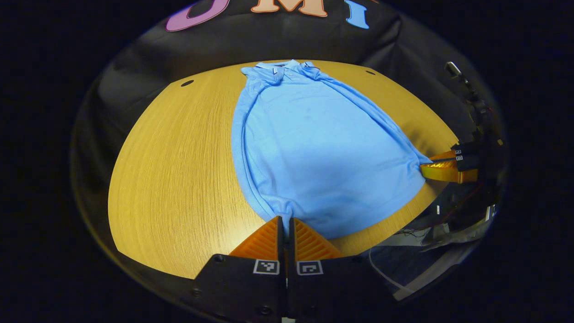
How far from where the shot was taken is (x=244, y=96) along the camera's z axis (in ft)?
0.852

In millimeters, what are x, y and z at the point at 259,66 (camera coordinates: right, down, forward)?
(-98, -377, 406)

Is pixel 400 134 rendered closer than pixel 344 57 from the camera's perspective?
Yes

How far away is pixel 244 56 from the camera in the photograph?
1.482 ft

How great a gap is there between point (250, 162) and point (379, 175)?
17.2 centimetres

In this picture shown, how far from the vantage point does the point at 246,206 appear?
0.147 meters

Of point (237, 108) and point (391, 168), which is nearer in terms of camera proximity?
point (391, 168)

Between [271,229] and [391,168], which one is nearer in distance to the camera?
[271,229]

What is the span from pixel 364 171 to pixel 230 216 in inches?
6.82

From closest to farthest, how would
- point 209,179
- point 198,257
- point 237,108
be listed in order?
point 198,257 → point 209,179 → point 237,108

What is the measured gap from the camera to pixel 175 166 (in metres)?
0.171

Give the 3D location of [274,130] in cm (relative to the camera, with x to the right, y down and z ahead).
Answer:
(-1.8, -5.2, 21.1)

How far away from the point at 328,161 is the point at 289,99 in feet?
0.559

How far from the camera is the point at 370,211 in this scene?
0.142 meters

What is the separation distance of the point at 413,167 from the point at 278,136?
0.744ft

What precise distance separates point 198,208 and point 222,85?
364mm

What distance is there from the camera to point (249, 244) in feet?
0.294

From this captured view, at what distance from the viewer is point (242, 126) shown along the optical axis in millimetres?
212

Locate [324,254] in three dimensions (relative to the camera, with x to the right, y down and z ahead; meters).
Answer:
(0.025, 0.071, 0.077)

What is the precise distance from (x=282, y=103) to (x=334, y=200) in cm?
21.3

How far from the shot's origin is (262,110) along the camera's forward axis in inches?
9.44

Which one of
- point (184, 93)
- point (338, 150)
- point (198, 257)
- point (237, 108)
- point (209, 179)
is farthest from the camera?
point (184, 93)

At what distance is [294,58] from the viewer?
20.23 inches
